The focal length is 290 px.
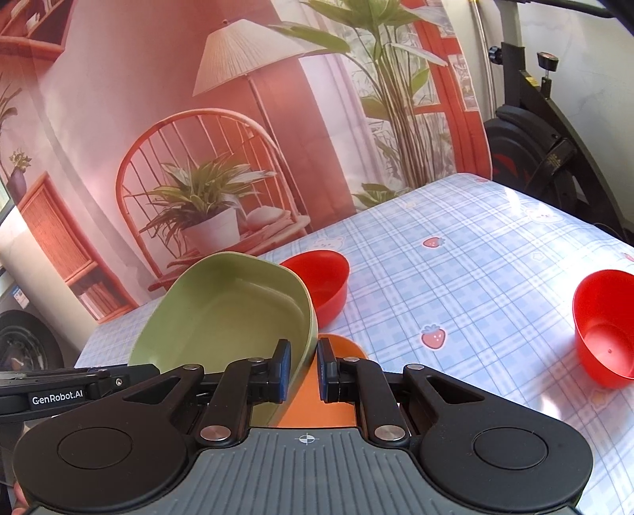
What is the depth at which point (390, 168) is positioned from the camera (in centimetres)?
66.5

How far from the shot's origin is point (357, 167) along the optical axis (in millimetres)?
659

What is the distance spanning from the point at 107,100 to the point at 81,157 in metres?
0.16

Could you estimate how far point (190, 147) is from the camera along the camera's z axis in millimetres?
576

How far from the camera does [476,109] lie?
1.850 ft

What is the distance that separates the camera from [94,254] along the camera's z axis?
2.206 feet

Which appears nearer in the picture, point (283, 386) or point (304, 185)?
point (283, 386)

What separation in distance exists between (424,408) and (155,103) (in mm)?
690

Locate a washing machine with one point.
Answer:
[20,345]

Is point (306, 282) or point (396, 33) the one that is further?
point (396, 33)

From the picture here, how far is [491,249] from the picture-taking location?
329 mm

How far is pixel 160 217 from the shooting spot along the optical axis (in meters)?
0.66

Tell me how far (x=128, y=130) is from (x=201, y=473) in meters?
0.71

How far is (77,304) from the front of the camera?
1135 millimetres

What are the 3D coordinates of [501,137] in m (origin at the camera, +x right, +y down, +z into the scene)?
(0.566, -0.397, 0.642)

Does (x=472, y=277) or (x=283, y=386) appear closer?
(x=283, y=386)

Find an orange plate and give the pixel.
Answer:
(317, 396)

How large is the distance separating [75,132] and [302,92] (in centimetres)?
54.9

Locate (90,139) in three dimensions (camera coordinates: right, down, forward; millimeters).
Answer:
(-500, -324, 512)
